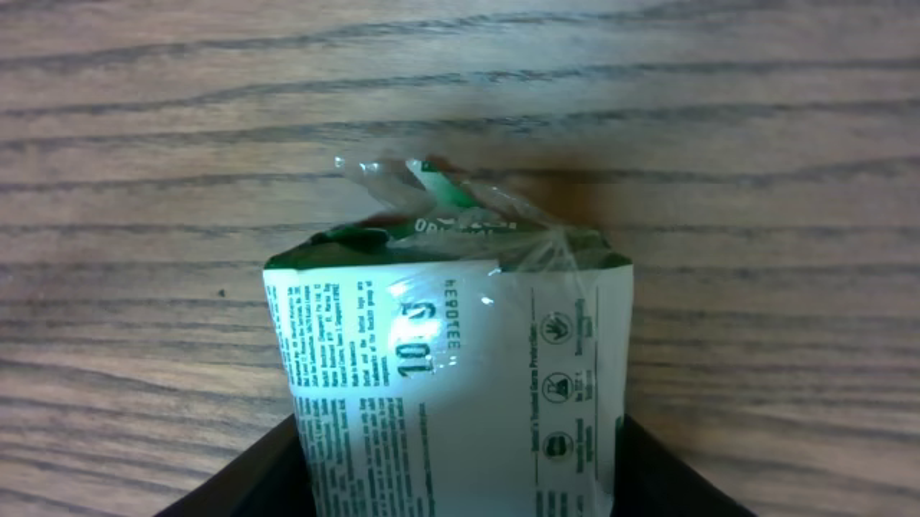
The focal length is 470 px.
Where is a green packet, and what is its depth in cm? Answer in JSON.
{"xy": [452, 309], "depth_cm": 6.5}
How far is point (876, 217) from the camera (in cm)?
8.6
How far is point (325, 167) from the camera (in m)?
0.09
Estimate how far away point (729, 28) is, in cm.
8.3
